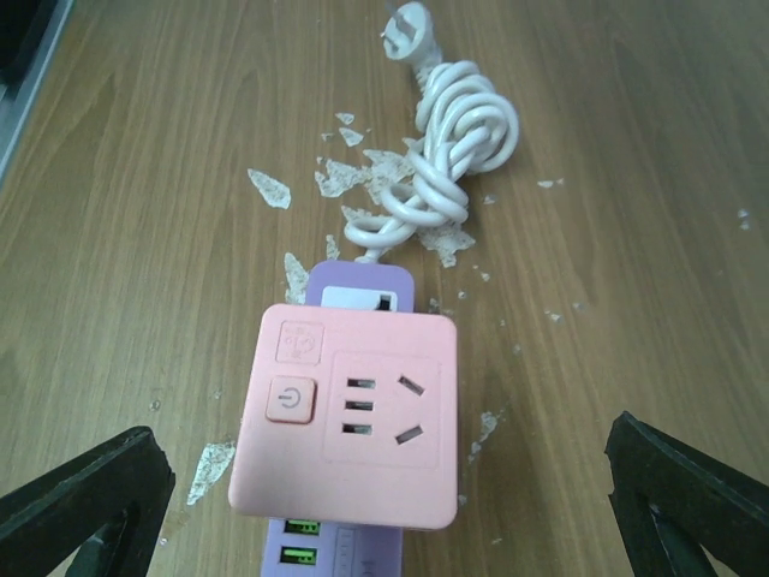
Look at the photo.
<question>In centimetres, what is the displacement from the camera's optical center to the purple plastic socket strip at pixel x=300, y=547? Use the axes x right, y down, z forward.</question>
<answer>(-3.0, 9.1, 16.5)</answer>
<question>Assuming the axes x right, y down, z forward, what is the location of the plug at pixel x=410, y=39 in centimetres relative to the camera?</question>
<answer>(1.5, -15.2, 28.3)</answer>
